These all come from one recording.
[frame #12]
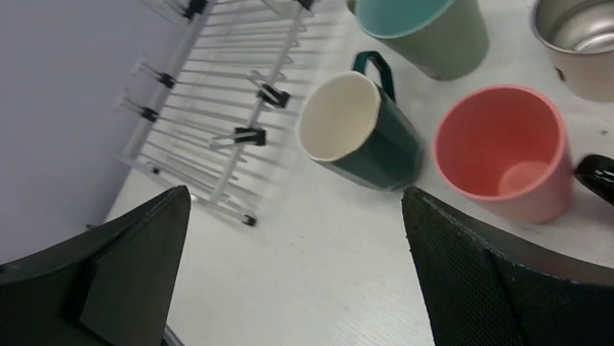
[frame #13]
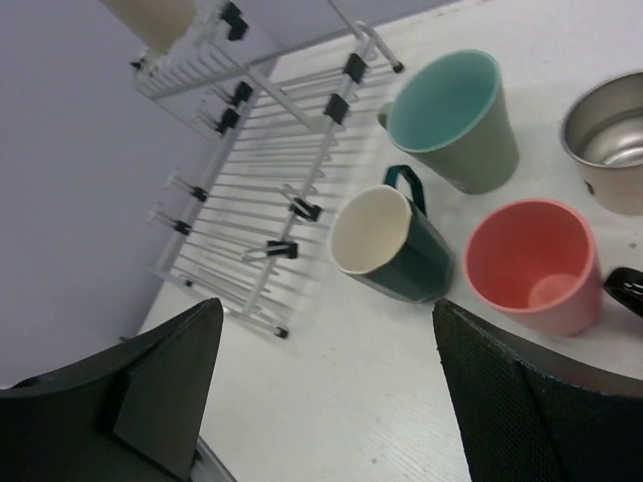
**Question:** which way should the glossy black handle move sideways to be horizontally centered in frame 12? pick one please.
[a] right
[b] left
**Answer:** b

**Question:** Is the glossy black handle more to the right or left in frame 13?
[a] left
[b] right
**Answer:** b

